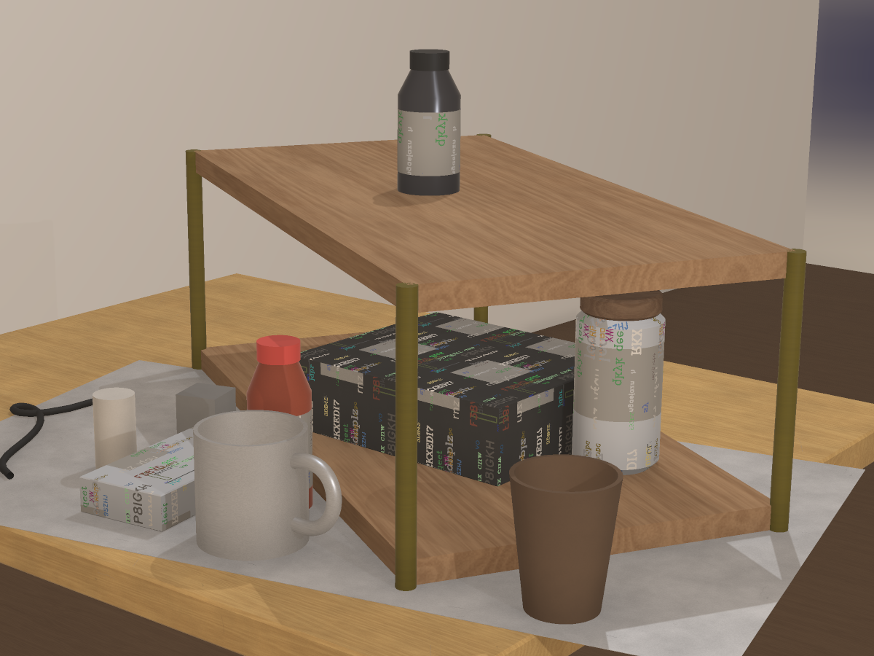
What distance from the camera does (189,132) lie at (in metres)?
3.953

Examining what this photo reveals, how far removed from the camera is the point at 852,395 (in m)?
4.486

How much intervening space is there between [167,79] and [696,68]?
211.9 cm

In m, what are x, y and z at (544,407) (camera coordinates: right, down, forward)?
(0.076, 0.057, 1.230)

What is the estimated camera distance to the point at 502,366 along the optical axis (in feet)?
4.206

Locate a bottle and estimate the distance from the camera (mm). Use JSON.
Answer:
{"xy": [429, 127], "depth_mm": 1286}

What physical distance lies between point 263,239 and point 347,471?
2.995m

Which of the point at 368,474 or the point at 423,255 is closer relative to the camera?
the point at 423,255

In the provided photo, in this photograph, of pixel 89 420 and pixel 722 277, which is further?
pixel 89 420

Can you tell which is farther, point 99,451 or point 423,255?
point 99,451

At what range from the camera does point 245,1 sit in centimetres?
400.7

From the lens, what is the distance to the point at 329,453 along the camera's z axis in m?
1.268

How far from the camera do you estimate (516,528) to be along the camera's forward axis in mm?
1033

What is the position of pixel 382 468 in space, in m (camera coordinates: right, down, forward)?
(-0.039, 0.100, 1.238)

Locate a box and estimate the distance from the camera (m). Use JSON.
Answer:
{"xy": [462, 394], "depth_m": 1.215}

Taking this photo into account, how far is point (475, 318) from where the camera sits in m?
1.628

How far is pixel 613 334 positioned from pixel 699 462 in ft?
0.428

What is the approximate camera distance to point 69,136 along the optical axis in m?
3.710

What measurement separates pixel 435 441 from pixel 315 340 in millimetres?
355
